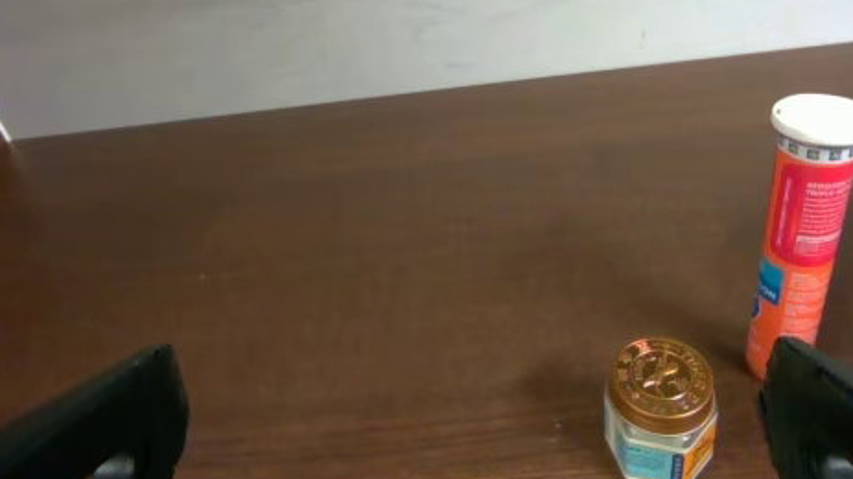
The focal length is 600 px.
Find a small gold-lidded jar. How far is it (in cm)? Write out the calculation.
Location: (658, 393)
Opposite edges: (605, 413), (717, 413)
Apparent size = 717 − 605 = 112 px
Physical size ≈ 4.2 cm
Distance = focal length × physical size ÷ apparent size = 600 × 4.2 ÷ 112 = 22.5 cm
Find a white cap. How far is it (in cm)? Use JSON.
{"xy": [822, 120], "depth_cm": 21.9}
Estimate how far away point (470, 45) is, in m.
0.621
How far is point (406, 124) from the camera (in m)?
0.575
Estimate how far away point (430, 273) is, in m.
0.381
